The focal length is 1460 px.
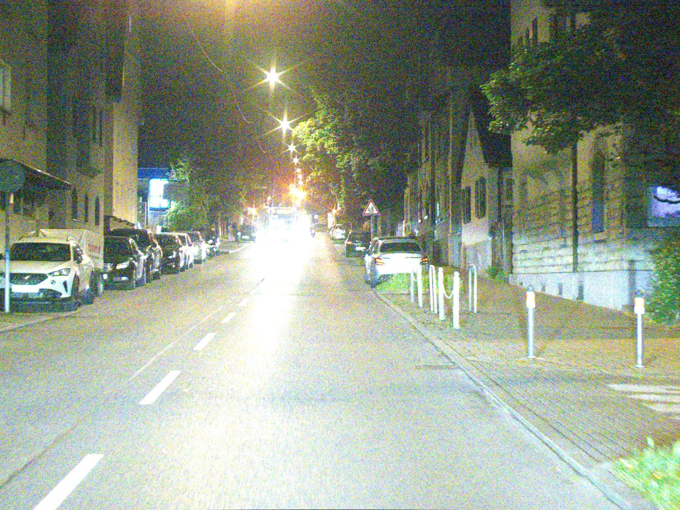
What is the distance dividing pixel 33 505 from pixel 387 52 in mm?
55106

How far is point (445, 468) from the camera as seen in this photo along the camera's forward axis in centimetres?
984

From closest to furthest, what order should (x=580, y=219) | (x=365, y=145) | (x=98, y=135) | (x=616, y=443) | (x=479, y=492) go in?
(x=479, y=492) < (x=616, y=443) < (x=580, y=219) < (x=98, y=135) < (x=365, y=145)

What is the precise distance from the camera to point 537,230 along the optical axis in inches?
1634

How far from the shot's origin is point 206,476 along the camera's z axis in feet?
30.5

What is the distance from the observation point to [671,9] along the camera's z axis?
73.8 ft

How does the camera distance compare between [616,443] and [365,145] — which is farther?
[365,145]

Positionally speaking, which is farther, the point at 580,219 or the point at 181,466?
the point at 580,219

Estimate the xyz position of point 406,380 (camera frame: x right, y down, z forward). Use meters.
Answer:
(0.72, 1.34, 15.72)

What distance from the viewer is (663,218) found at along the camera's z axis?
91.8 feet

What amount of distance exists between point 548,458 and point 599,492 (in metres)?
1.28

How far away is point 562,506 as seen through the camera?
331 inches

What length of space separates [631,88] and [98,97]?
119 ft

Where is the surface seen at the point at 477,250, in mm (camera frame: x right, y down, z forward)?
(5295, -168, 56140)

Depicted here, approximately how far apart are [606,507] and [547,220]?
30824 millimetres

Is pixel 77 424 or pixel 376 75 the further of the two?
pixel 376 75

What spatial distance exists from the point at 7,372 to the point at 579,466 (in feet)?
27.9

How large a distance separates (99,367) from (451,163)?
51.6 meters

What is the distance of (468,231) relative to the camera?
199 feet

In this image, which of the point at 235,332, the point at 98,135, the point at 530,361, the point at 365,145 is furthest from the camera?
the point at 365,145

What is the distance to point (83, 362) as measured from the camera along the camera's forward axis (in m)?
17.4

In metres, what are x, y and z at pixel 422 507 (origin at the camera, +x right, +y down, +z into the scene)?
(0.48, 1.46, 8.47)

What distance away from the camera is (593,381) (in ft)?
50.8
